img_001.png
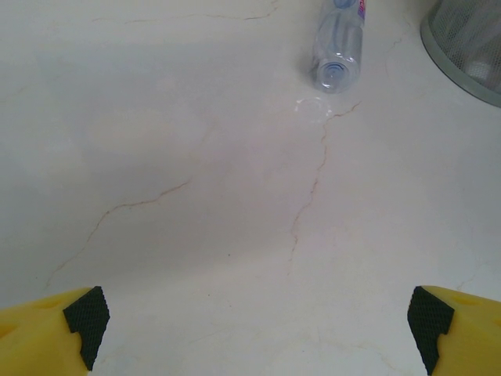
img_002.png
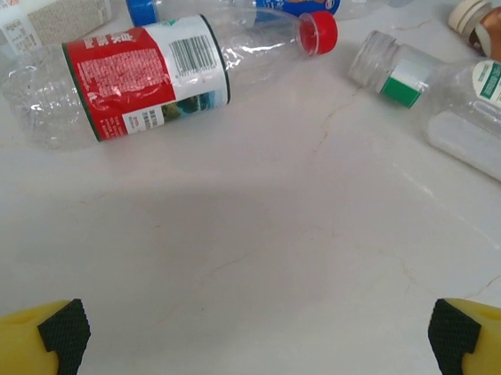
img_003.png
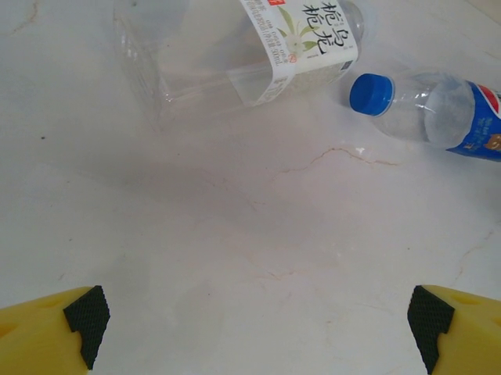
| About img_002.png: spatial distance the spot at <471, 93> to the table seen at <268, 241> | 17 cm |
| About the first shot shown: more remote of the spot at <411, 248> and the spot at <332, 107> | the spot at <332, 107> |
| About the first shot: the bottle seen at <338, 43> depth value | 32 cm |
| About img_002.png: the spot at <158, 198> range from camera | 23 cm |
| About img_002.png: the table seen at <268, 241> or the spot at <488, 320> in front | the spot at <488, 320> |
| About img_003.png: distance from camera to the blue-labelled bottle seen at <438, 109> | 24 cm |
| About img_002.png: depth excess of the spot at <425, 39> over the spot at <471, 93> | 11 cm |
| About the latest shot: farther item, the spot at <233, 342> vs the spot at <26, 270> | the spot at <233, 342> |
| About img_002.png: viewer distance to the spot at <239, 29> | 25 cm |
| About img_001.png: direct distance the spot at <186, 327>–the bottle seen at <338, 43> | 31 cm |
